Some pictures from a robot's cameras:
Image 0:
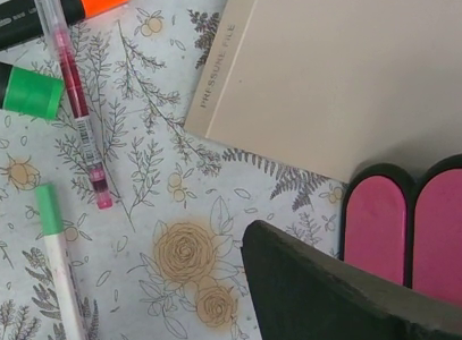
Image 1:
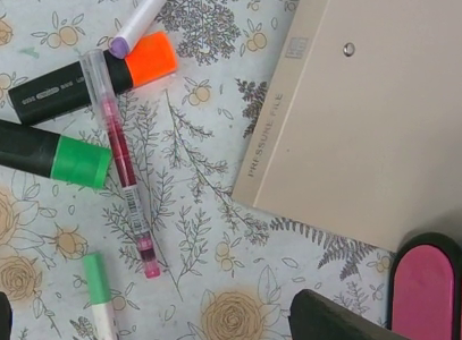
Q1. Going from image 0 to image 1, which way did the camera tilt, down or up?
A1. Up

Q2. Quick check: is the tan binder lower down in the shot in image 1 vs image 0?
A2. Yes

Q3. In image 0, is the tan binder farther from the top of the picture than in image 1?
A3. No

